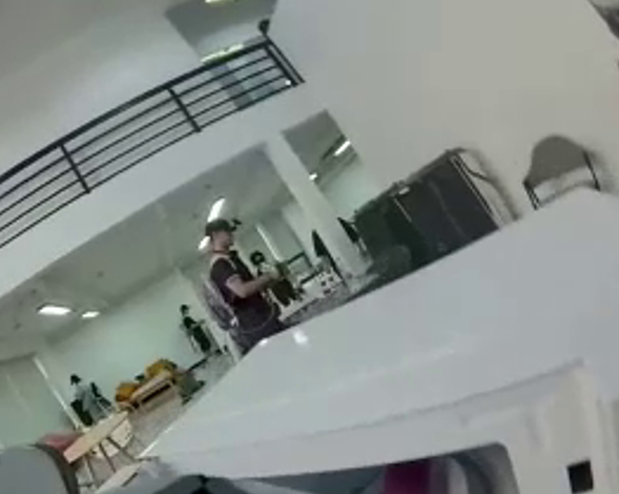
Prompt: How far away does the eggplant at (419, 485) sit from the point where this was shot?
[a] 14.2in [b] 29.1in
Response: a

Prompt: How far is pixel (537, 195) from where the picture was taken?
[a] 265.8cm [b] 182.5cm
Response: a

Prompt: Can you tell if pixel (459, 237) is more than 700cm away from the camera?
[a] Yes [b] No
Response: b

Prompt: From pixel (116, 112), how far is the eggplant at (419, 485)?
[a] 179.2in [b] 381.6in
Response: a

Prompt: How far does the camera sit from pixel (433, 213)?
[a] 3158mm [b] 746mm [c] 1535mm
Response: a

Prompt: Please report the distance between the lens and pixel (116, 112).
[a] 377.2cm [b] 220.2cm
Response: a

